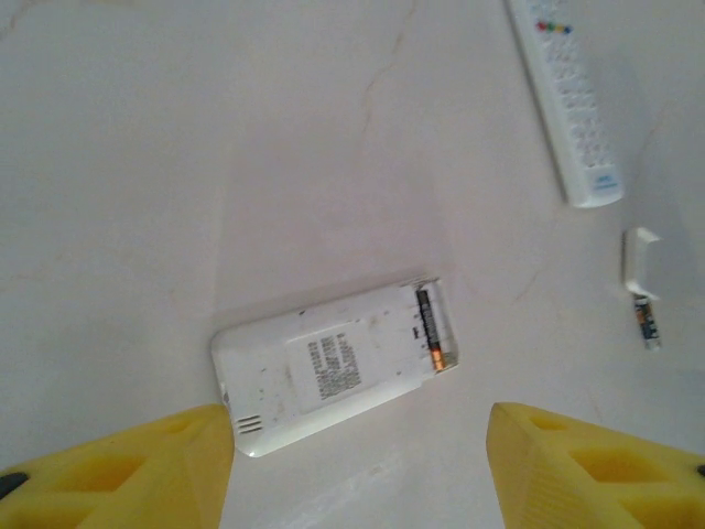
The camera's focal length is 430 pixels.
I'm wondering how far the small remote control near (x=331, y=369) is from the spot at pixel (x=686, y=204). Report lengths in meters. Just the number. 0.417
Based on this photo, what's the distance between the spot at pixel (x=44, y=21) and the spot at pixel (x=600, y=442)? Report lengths in meters. Just the number. 0.232
When you look at this picture and think about how far things are from the camera, which would you say is nearer, the small remote control near (x=331, y=369) or the spot at pixel (x=600, y=442)? spot at pixel (x=600, y=442)
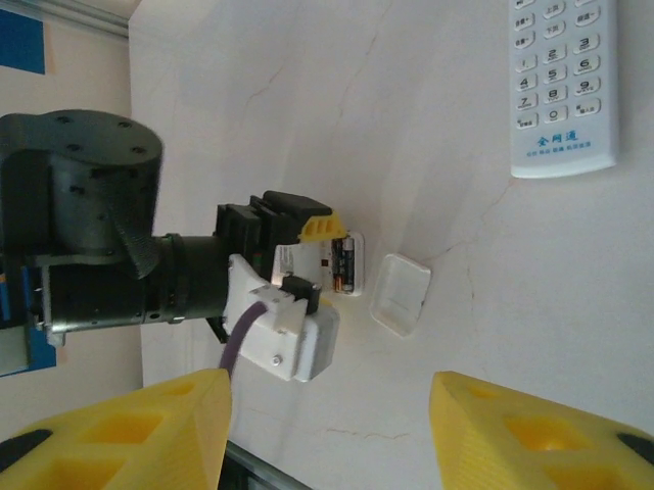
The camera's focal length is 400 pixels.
I'm wondering how far the open remote near (x=346, y=244) is from the tabletop near (x=460, y=204). Report lengths in meters. Just the number. 0.100
Based on this photo, what's the distance between the spot at pixel (x=253, y=428) and the spot at pixel (x=438, y=258)? Report lengths in meters. Just the number. 0.317
When you look at this picture and think about how far things are from the camera, which would you say is nearer, the open remote near (x=346, y=244) or the tabletop near (x=460, y=204)? tabletop
